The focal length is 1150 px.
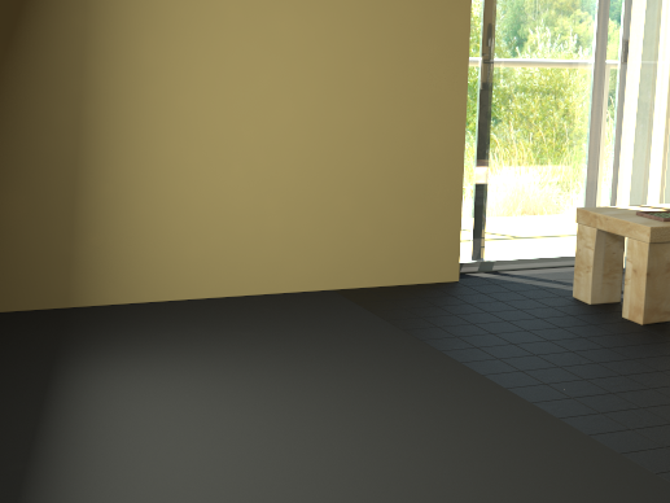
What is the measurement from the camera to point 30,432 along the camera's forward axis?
10.6 feet

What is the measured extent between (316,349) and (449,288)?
1.20 metres

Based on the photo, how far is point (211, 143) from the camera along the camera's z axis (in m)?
4.75

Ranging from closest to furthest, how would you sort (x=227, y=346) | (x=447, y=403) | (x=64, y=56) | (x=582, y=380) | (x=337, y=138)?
(x=447, y=403), (x=582, y=380), (x=227, y=346), (x=64, y=56), (x=337, y=138)

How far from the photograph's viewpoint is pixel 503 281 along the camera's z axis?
533 cm

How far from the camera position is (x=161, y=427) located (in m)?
3.30

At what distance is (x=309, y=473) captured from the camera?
2.98 metres

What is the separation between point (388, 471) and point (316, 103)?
225 centimetres

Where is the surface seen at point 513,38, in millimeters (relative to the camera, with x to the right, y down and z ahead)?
(843, -1004, 5390)

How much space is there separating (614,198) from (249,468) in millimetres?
3352

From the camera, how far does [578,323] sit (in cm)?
459

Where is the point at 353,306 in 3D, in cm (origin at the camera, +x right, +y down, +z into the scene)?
(8, 23, 479)

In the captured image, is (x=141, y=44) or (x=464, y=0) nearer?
(x=141, y=44)

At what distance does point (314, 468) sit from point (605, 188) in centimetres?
324

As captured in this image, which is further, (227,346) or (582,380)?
(227,346)

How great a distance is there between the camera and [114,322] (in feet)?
14.6

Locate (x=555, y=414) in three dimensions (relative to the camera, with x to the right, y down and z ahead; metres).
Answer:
(0.67, 0.50, 3.48)

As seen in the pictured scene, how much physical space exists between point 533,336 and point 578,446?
3.89ft

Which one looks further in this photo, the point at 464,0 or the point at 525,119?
the point at 525,119

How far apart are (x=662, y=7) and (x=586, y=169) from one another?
0.85 m

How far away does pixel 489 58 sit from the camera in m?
5.36

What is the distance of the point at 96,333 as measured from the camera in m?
4.27

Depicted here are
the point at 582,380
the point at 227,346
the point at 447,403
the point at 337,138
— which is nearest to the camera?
the point at 447,403
